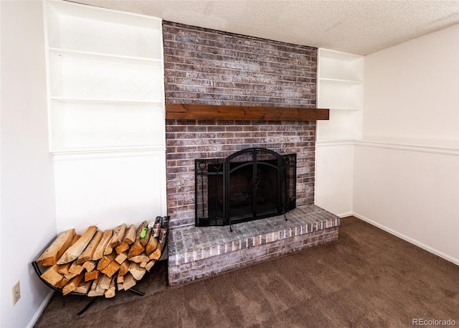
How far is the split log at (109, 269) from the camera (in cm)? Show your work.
Opposite edges: (117, 262), (105, 275)
Actual size ~ 13.5 cm
Size in the image = sqrt((117 - 105)**2 + (275 - 262)**2) = 18 px
Focal length ~ 230 px
Depth = focal length * actual size / size in the image = 230 * 13.5 / 18 = 172.5 cm
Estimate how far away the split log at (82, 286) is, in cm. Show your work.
Opposite edges: (73, 291), (91, 281)
Actual size ~ 15.8 cm
Size in the image = sqrt((91 - 73)**2 + (291 - 281)**2) = 21 px
Depth = focal length * actual size / size in the image = 230 * 15.8 / 21 = 173.0 cm
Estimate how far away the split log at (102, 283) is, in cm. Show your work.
Opposite edges: (105, 274), (99, 293)
Actual size ~ 15.6 cm
Size in the image = sqrt((105 - 99)**2 + (293 - 274)**2) = 20 px
Depth = focal length * actual size / size in the image = 230 * 15.6 / 20 = 179.4 cm
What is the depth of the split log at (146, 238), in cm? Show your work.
Opposite edges: (151, 229), (141, 244)
Actual size ~ 15.2 cm
Size in the image = sqrt((151 - 141)**2 + (244 - 229)**2) = 18 px
Depth = focal length * actual size / size in the image = 230 * 15.2 / 18 = 194.2 cm
